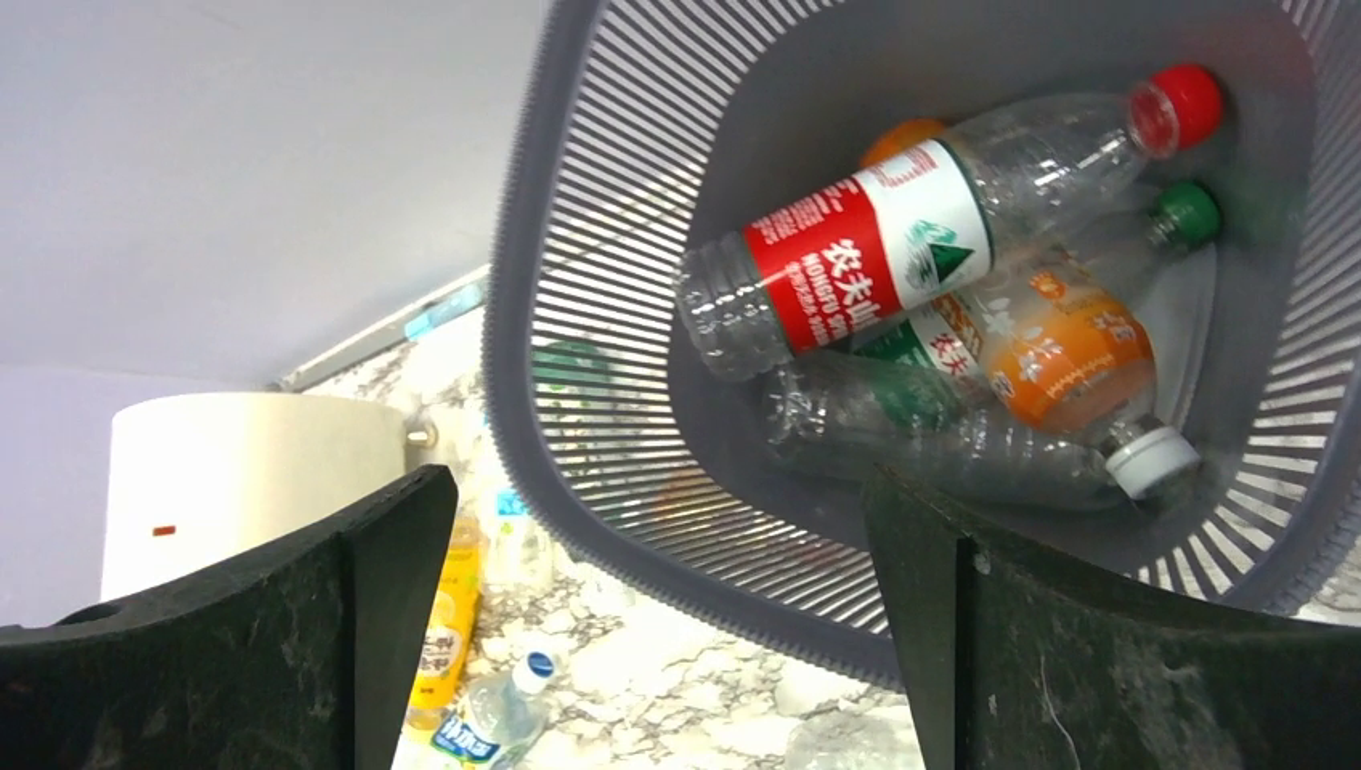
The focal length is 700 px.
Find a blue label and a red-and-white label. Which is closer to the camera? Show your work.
Blue label: at (456, 738), depth ≈ 58.6 cm
Red-and-white label: at (877, 244), depth ≈ 27.4 cm
Compare the depths: 27.4 < 58.6
Answer: red-and-white label
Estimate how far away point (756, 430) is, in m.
0.33
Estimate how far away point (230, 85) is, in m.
0.40
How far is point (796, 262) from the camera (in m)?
0.28
